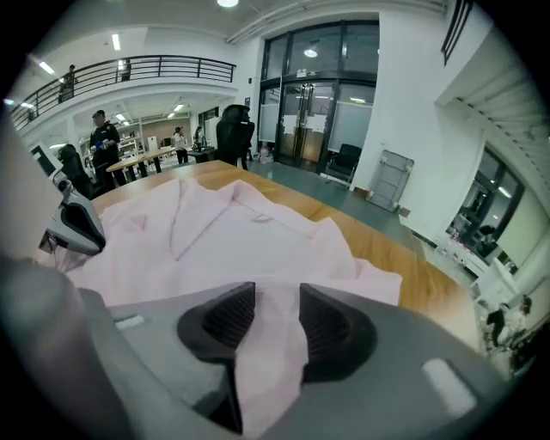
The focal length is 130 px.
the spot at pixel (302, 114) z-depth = 2.95 metres
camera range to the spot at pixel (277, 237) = 0.19 metres
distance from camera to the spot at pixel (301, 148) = 3.45 metres
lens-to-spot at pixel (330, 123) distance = 2.63 metres
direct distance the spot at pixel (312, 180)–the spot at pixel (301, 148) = 1.24 metres
